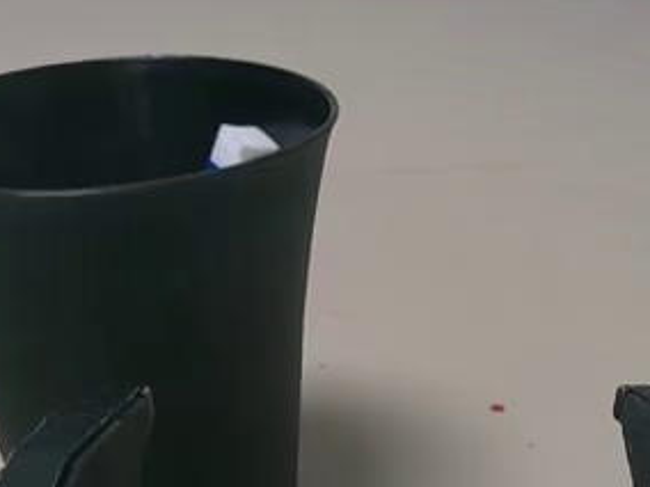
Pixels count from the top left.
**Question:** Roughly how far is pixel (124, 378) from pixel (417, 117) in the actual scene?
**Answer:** The direct distance between pixel (124, 378) and pixel (417, 117) works out to 432 millimetres.

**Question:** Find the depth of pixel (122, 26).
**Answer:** The estimated depth of pixel (122, 26) from the camera is 834 millimetres.

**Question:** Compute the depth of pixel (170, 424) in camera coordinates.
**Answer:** Looking through the camera, pixel (170, 424) is about 159 millimetres away.

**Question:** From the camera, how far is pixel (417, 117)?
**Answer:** The estimated depth of pixel (417, 117) from the camera is 563 millimetres.

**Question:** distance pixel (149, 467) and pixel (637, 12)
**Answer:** Pixel (149, 467) and pixel (637, 12) sit about 811 millimetres from each other.

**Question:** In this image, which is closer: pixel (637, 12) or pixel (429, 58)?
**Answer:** When pixel (637, 12) and pixel (429, 58) are compared by distance to the camera, the closer is pixel (429, 58).

